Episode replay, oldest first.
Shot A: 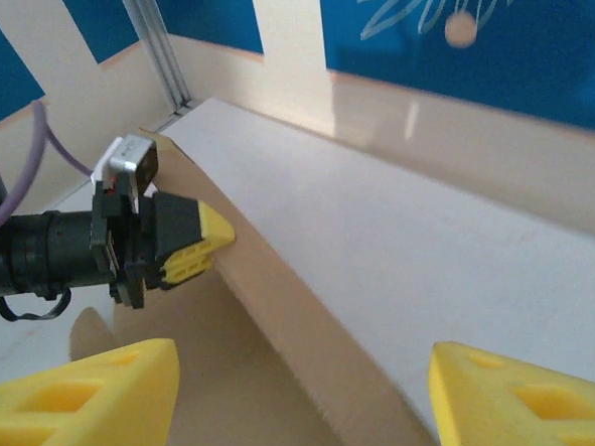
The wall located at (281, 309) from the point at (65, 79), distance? Approximately 25.5 inches.
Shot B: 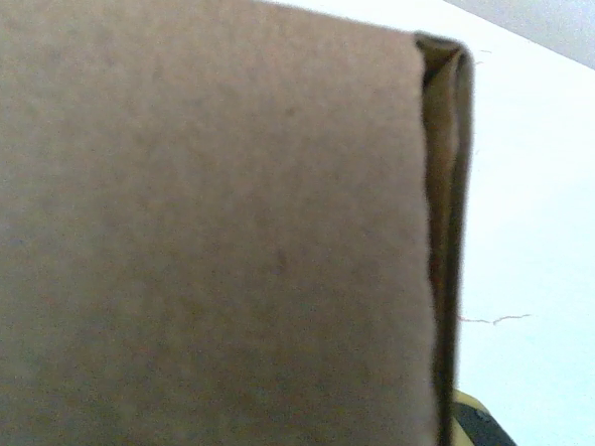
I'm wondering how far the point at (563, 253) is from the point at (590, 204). Approximately 1.8 inches.
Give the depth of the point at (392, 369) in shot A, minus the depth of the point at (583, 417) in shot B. 8.7 inches.
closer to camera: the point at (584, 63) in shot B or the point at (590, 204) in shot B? The point at (590, 204) in shot B.
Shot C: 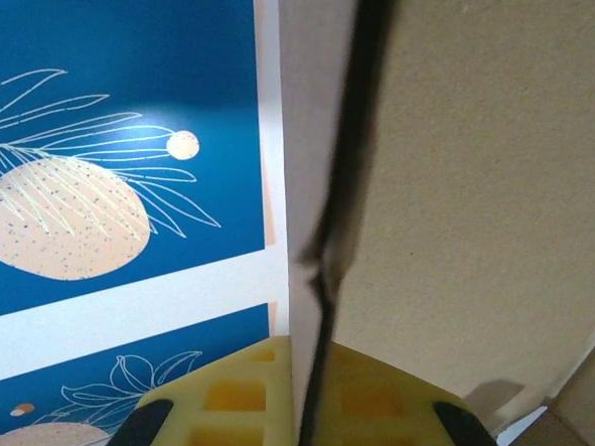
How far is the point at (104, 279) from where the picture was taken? Approximately 20.1 inches.
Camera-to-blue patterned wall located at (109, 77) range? Approximately 14.4 inches.
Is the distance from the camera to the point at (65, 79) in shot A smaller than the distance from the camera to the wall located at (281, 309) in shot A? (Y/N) N.
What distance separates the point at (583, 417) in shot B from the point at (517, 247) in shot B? Approximately 3.5 inches.
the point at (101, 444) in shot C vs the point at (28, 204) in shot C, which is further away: The point at (101, 444) in shot C.
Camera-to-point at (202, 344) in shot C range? Approximately 26.5 inches.
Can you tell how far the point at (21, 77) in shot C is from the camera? Approximately 13.5 inches.
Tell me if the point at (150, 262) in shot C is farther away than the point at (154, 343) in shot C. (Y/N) N.
